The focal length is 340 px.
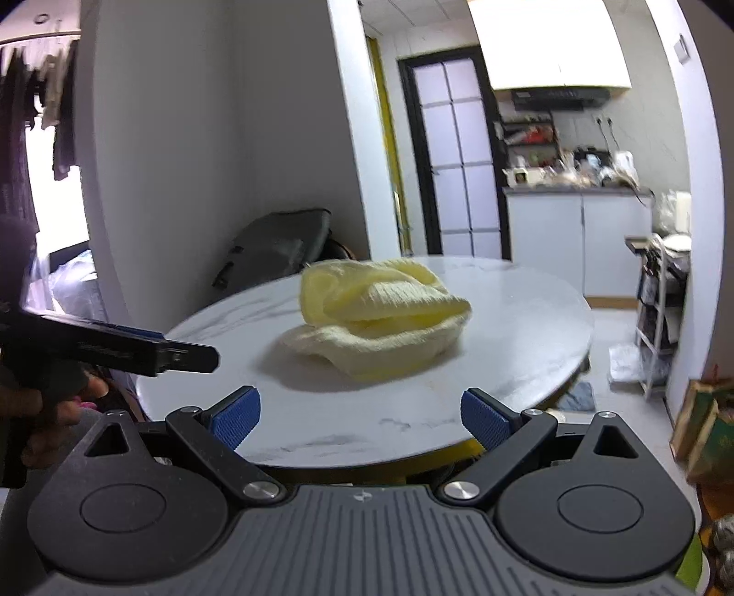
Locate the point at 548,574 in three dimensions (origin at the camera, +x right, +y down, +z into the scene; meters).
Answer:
(0.027, 0.038, 0.033)

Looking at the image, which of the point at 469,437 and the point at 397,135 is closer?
the point at 469,437

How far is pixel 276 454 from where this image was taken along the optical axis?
19.3 centimetres

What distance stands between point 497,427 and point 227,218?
123.6cm

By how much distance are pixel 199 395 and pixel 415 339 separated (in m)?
0.195

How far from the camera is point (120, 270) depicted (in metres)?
0.805

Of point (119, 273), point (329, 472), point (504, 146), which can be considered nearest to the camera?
point (329, 472)

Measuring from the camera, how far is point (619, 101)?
1607mm

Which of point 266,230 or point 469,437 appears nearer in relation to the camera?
point 469,437

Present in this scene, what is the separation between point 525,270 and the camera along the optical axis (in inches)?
19.29

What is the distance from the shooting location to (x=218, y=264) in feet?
3.693

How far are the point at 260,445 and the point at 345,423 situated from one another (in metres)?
0.058

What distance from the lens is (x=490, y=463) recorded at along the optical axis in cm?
6.5

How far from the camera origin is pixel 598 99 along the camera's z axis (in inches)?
58.42

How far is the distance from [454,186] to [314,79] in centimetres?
185.8

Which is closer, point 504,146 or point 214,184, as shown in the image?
point 214,184

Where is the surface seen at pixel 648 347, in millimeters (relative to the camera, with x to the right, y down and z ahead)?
(1212, 157, 1063)

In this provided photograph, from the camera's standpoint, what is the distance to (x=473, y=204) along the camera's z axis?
8.352 feet

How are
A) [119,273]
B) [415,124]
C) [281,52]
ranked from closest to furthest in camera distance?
[119,273], [281,52], [415,124]

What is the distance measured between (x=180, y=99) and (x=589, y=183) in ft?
7.198

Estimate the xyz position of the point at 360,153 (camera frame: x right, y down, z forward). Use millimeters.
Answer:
(-10, -514, 1035)

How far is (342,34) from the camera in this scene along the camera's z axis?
0.892m

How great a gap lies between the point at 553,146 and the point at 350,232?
188.2cm
